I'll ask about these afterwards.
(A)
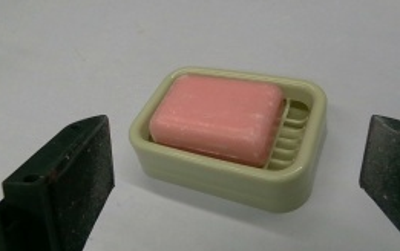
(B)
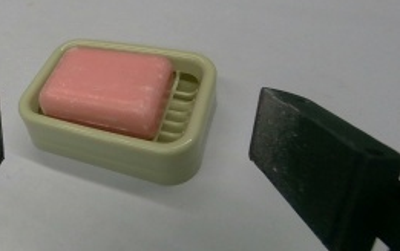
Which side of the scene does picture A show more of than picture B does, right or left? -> left
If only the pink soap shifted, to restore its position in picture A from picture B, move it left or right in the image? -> right
